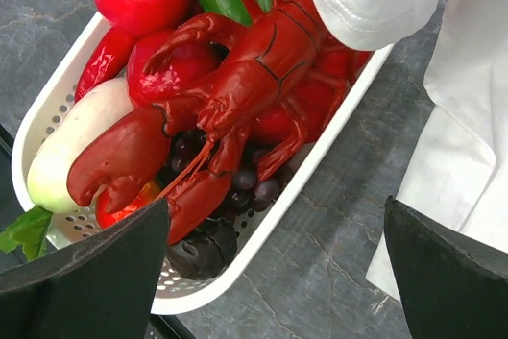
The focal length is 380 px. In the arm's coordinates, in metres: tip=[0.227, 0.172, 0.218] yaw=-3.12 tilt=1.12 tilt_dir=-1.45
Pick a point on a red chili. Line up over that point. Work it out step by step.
Red chili: at (110, 56)
Where the gripper would land: (322, 233)
Error right in the picture ~ -0.173 m
Error up in the picture ~ 0.150 m
Picture right, in the arm's axes = (cos(yaw), sin(yaw)) = (cos(-3.12), sin(-3.12)) = (-1.000, -0.022)
Picture up, in the arm's axes = (-sin(yaw), cos(yaw)) = (0.022, -1.000)
Move = error right * picture right + error up * picture up = -0.173 * (-1.000, -0.022) + 0.150 * (0.022, -1.000) = (0.176, -0.146) m
Goal = tip + move = (0.227, 0.172) + (0.176, -0.146) = (0.403, 0.026) m
Length of the move = sqrt(0.176**2 + (-0.146)**2) = 0.229 m
Lined up to begin with (within 0.02 m)? 0.229 >= 0.02, so no
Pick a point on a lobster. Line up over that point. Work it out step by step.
Lobster: at (273, 54)
Where the gripper would land: (322, 233)
Error right in the picture ~ -0.017 m
Error up in the picture ~ 0.108 m
Picture right, in the arm's axes = (cos(yaw), sin(yaw)) = (cos(-3.12), sin(-3.12)) = (-1.000, -0.022)
Picture up, in the arm's axes = (-sin(yaw), cos(yaw)) = (0.022, -1.000)
Move = error right * picture right + error up * picture up = -0.017 * (-1.000, -0.022) + 0.108 * (0.022, -1.000) = (0.019, -0.108) m
Goal = tip + move = (0.227, 0.172) + (0.019, -0.108) = (0.246, 0.064) m
Length of the move = sqrt(0.019**2 + (-0.108)**2) = 0.110 m
Lined up to begin with (within 0.02 m)? 0.110 >= 0.02, so no
